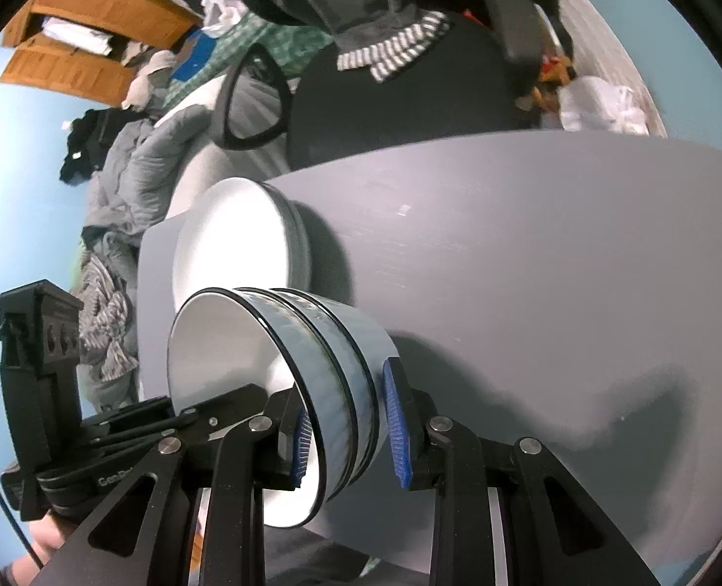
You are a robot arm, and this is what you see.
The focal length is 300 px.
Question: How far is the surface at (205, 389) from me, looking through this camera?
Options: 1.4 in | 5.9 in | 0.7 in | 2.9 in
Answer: 5.9 in

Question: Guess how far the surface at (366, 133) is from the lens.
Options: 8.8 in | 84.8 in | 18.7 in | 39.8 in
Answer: 18.7 in

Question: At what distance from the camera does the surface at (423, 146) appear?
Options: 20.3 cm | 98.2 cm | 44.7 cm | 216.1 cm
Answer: 20.3 cm

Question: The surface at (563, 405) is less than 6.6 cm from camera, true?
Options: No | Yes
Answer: No

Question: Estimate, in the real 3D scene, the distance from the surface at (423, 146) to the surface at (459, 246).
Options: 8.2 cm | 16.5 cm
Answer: 8.2 cm

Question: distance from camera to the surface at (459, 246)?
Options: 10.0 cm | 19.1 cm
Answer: 19.1 cm

